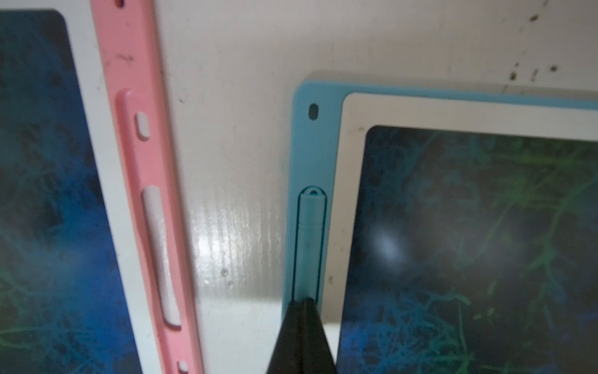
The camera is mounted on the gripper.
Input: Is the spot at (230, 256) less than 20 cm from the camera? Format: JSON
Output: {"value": true}
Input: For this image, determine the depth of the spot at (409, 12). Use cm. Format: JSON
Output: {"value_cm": 7.4}
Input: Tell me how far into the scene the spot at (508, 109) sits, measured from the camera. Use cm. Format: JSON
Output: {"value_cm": 7.8}
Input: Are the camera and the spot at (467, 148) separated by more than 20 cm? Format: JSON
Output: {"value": false}
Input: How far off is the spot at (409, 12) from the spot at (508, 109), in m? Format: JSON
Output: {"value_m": 0.042}
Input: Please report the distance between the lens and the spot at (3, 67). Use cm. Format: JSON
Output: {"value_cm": 7.5}
